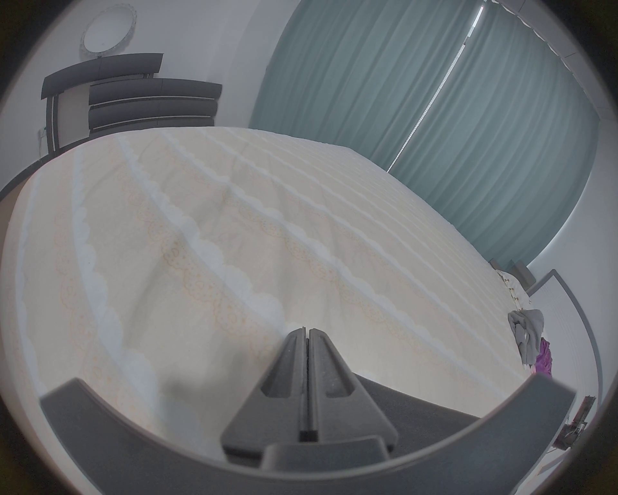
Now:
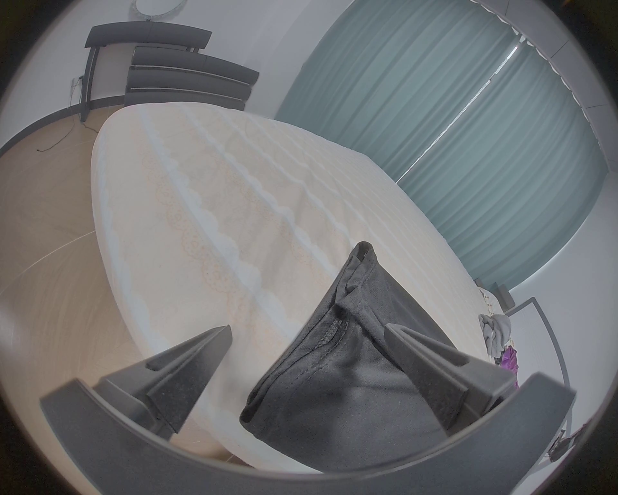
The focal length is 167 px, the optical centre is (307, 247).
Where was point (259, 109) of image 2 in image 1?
[228, 122]
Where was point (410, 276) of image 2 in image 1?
[428, 335]
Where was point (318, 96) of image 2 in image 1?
[287, 96]
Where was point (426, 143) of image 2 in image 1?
[412, 122]
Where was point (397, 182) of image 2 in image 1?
[388, 170]
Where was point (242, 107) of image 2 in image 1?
[212, 124]
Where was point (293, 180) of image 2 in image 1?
[175, 219]
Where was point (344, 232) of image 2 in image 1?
[269, 317]
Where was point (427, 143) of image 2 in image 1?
[413, 122]
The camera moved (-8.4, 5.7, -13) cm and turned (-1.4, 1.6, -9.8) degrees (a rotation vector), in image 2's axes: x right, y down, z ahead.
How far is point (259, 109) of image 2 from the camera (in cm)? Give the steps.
In image 1: (228, 122)
Lens distortion: too large to triangulate
Depth by eye ≈ 152.5 cm
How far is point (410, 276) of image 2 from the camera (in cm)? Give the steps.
In image 1: (428, 335)
Lens distortion: too large to triangulate
Depth by eye ≈ 27.7 cm
